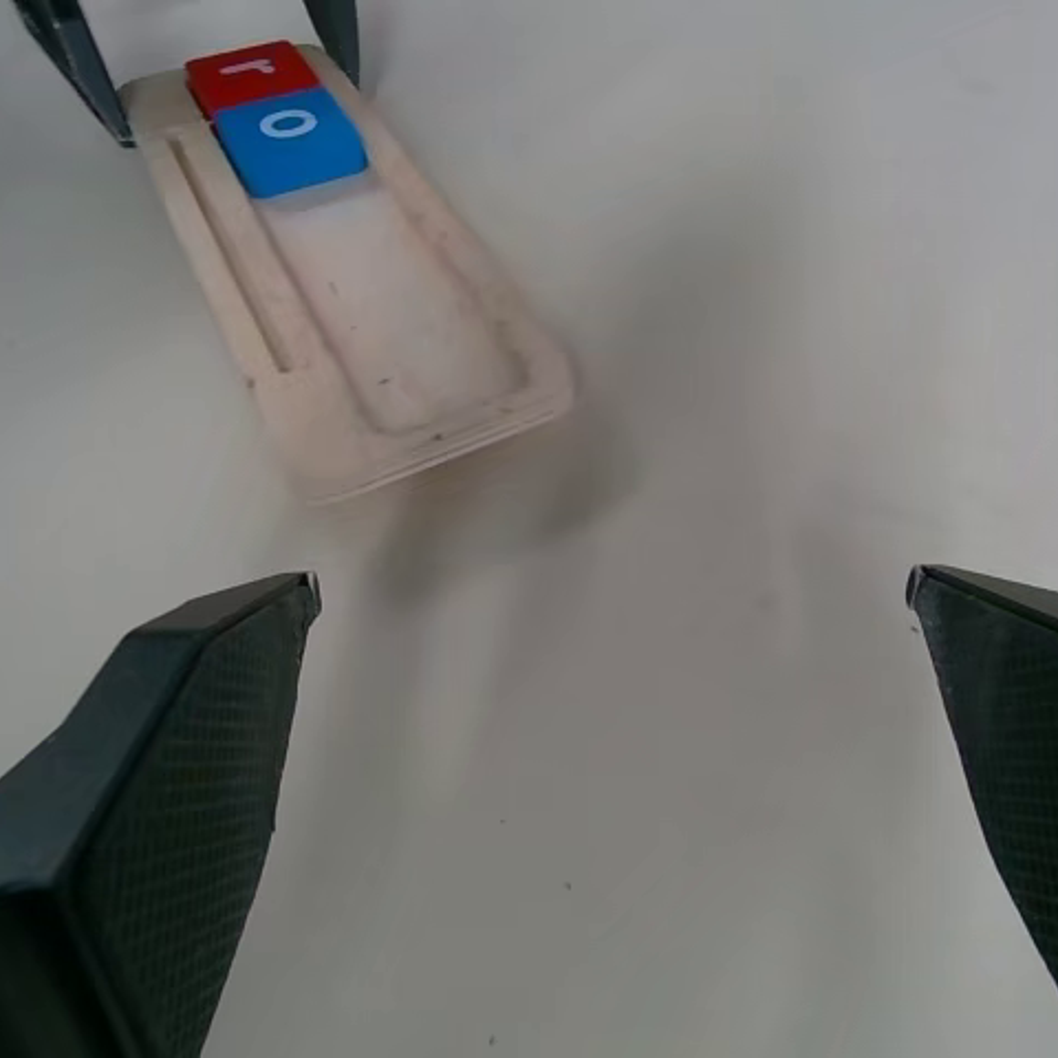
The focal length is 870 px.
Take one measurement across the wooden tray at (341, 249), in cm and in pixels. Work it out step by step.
Real span ≈ 6.3 cm
Edge pixels: (214, 311), (442, 201)
Span in the image = √((442 − 214)² + (311 − 201)²) = 253 px
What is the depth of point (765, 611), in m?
0.16
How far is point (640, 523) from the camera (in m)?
0.18
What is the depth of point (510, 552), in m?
0.17
